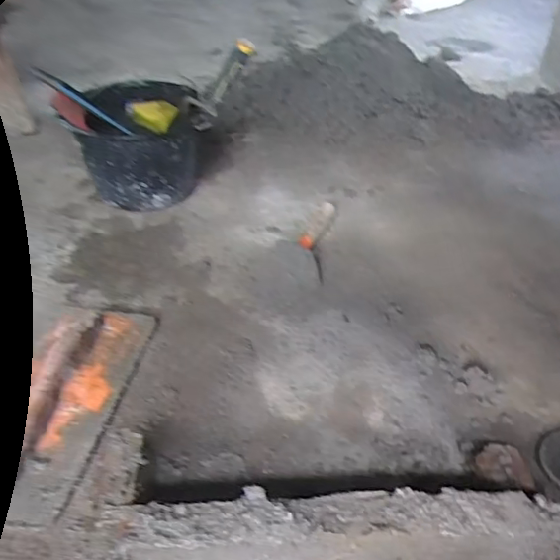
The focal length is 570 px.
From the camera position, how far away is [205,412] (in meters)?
0.733

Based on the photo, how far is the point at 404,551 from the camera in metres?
0.503

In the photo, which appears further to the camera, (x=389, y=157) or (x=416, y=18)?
(x=416, y=18)

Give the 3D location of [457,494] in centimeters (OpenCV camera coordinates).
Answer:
(16.0, 19.3, 51.7)

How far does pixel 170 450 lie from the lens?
2.230 ft

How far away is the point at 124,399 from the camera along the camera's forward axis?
2.432 feet

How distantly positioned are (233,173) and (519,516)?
3.053ft

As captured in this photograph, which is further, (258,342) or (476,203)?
(476,203)

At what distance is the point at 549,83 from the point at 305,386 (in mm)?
1320

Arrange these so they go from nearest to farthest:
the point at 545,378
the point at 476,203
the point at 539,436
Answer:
1. the point at 539,436
2. the point at 545,378
3. the point at 476,203

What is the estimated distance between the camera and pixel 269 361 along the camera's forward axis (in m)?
0.802

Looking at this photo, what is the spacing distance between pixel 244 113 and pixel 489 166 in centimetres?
61.8

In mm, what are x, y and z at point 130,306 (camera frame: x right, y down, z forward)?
(-234, 41, 897)

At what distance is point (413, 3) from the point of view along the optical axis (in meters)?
2.261

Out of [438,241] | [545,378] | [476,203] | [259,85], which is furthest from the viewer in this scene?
[259,85]

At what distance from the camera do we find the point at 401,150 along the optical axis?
4.435ft

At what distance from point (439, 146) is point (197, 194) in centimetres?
61.5

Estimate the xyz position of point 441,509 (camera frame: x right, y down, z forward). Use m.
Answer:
(0.143, 0.203, 0.508)

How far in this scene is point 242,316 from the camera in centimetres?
88.3

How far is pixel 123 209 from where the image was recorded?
3.666ft

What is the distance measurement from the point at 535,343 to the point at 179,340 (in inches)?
20.64

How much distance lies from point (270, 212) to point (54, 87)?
44.2 cm

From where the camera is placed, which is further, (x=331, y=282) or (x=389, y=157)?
(x=389, y=157)
